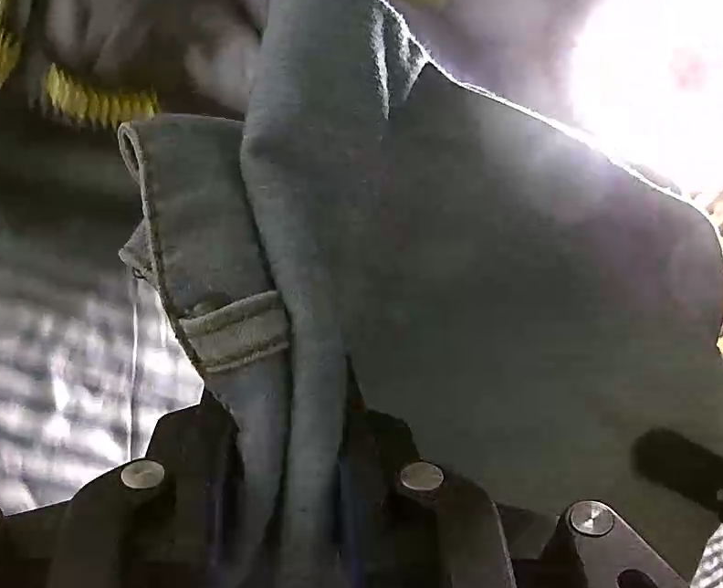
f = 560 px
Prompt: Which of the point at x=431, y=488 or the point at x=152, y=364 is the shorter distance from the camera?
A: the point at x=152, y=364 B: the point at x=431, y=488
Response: B

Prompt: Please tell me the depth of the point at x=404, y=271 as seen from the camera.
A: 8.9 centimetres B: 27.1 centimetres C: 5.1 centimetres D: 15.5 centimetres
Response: D

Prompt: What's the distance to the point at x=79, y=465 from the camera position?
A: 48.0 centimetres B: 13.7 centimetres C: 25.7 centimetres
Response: C

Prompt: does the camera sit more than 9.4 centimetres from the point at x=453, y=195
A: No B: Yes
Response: B

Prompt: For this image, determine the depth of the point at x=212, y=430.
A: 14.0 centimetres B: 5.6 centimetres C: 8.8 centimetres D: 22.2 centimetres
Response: C

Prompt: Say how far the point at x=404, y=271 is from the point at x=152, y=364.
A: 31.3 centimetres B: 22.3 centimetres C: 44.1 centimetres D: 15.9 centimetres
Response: B

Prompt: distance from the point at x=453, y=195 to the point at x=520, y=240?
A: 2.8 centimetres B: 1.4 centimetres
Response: A

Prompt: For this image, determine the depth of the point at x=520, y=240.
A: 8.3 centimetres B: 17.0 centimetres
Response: B

